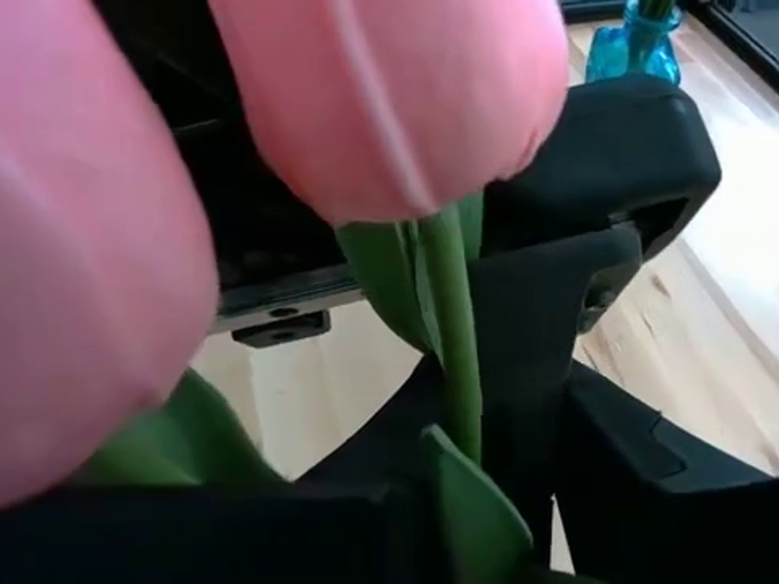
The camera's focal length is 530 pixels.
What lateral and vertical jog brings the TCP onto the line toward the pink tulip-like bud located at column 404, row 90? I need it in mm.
16mm left / 56mm up.
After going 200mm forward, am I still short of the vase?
Yes.
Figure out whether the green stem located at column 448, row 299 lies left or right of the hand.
Left.
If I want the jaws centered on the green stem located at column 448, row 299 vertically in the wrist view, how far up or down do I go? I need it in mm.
27mm up.
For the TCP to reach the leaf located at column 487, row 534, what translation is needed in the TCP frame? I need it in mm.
6mm left / 5mm down / 37mm back.
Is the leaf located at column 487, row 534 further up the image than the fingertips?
No.
